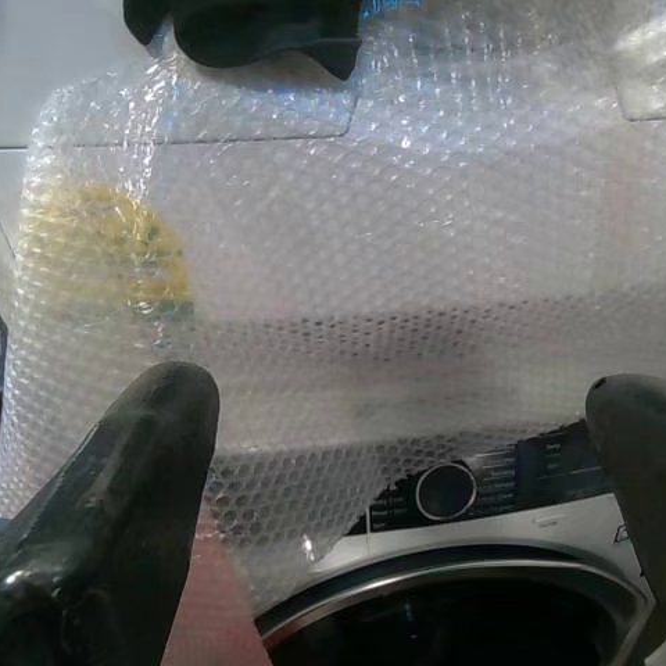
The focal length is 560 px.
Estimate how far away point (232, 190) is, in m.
0.25
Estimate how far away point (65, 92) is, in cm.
22.1
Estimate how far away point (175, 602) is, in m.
0.08
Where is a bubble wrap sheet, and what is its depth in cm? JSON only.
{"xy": [404, 257], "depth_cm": 27.7}
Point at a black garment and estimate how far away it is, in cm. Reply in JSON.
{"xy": [222, 33], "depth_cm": 19.5}
